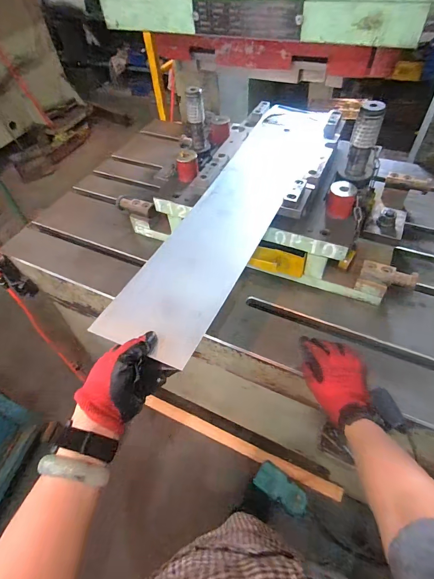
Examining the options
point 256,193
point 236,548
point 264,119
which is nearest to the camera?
point 236,548

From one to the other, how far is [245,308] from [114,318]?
0.324 m

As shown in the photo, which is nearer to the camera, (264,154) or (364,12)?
(364,12)

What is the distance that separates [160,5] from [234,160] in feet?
1.031

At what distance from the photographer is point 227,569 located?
284 mm

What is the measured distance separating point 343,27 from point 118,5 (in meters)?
0.319

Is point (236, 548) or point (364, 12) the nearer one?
point (364, 12)

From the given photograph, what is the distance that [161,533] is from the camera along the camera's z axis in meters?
1.232

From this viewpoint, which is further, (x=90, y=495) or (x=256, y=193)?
(x=256, y=193)

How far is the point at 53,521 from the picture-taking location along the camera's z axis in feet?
1.001

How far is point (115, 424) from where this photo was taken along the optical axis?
0.370m

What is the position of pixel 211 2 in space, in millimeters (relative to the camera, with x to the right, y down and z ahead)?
(-7, -366, 417)

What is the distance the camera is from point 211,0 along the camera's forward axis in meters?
0.416

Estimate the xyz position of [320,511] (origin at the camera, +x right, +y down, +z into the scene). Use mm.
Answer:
(356, 764, 1126)

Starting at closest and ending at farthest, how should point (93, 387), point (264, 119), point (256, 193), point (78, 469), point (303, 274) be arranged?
point (78, 469)
point (93, 387)
point (256, 193)
point (303, 274)
point (264, 119)

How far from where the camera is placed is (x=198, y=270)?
0.520 meters

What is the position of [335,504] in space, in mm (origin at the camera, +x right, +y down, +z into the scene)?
(390, 711, 1079)

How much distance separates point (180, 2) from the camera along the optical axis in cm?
43.2

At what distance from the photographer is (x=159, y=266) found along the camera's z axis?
52.9 cm

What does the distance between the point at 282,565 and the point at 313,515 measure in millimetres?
1057

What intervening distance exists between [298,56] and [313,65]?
0.025 metres

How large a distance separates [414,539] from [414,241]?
2.320ft

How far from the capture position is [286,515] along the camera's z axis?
3.612ft
